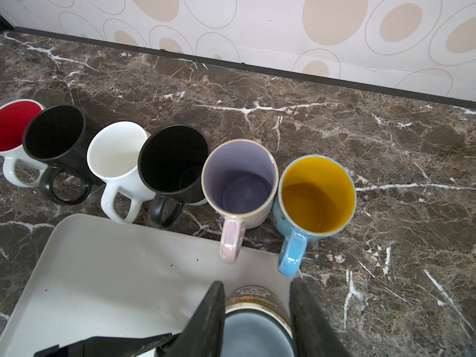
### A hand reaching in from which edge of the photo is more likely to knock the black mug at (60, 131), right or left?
Left.

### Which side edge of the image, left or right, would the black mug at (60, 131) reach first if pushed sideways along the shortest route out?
Left.

